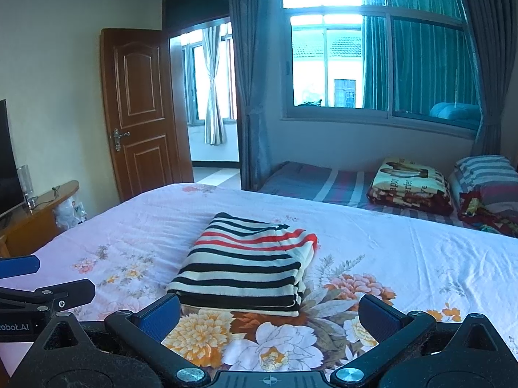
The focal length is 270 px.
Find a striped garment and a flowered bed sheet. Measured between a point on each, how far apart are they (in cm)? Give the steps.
Striped garment: at (243, 264), depth ≈ 46.1 cm
Flowered bed sheet: at (445, 271), depth ≈ 46.3 cm
Difference across the image ≈ 40.4 cm
Depth difference = 46.3 - 46.1 = 0.2 cm
Total distance = √(difference across the image² + depth difference²) = √(40.4² + 0.2²) = 40.4 cm
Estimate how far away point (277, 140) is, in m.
2.149
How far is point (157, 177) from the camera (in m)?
2.369
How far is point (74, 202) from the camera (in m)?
1.674
